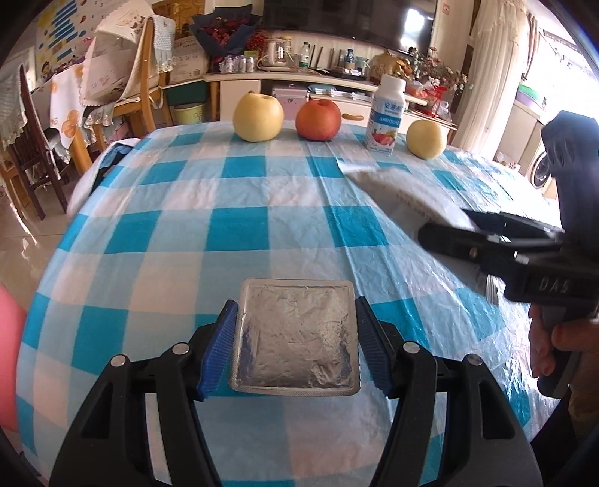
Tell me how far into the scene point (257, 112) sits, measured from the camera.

Roughly 28.4 cm

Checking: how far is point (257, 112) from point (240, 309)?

Roughly 27.6 cm

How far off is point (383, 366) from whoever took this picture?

Roughly 7.3 cm

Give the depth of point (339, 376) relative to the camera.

Roughly 9.5 cm

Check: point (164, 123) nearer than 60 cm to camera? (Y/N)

N

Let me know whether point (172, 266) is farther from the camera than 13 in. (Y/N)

N

